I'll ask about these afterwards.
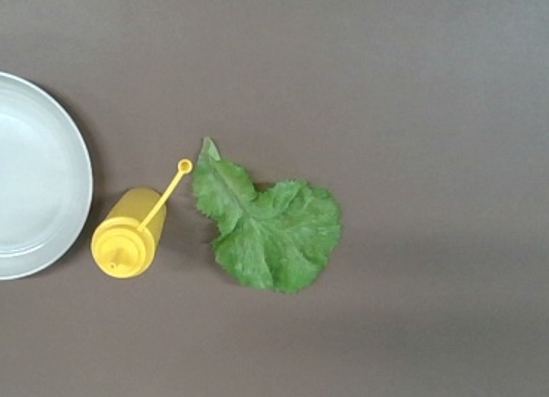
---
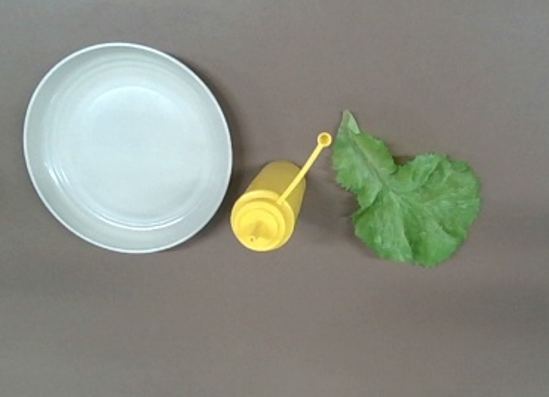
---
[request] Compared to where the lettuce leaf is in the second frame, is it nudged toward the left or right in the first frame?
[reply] Left
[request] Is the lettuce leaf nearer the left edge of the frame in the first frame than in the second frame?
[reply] Yes
